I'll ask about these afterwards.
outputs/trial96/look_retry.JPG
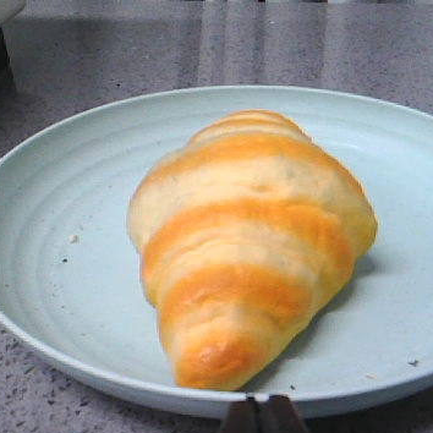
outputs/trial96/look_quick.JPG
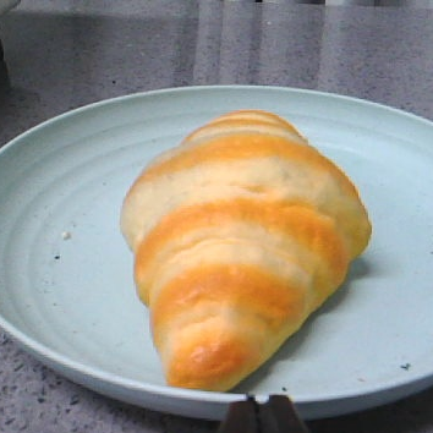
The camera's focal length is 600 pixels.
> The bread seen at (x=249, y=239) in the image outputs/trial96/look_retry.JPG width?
Approximately 8cm.
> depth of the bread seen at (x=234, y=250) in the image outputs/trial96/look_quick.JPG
Around 17cm.
